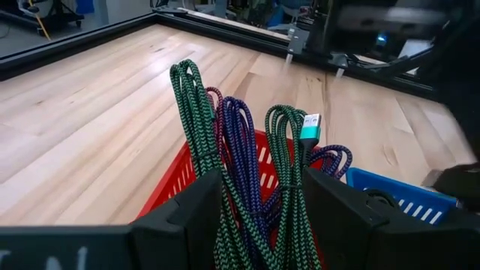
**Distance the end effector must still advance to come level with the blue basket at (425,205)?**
5.6 centimeters in the pointing direction.

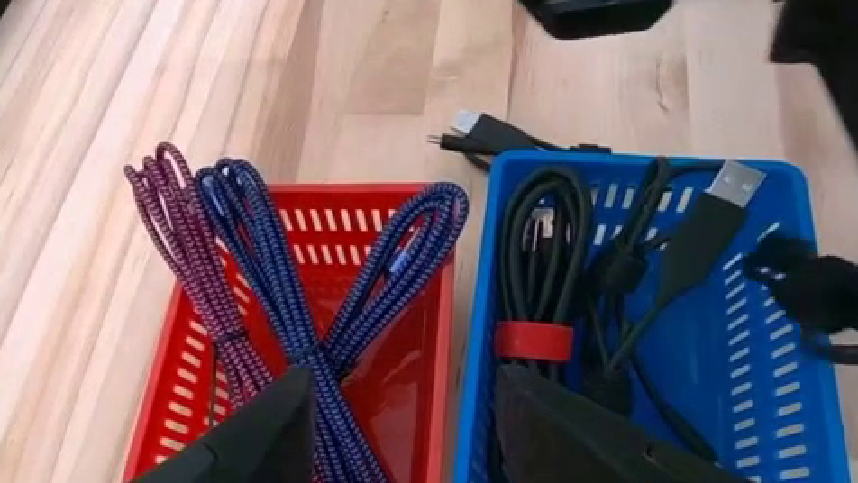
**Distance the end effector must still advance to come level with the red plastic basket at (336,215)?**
15.8 centimeters in the pointing direction.

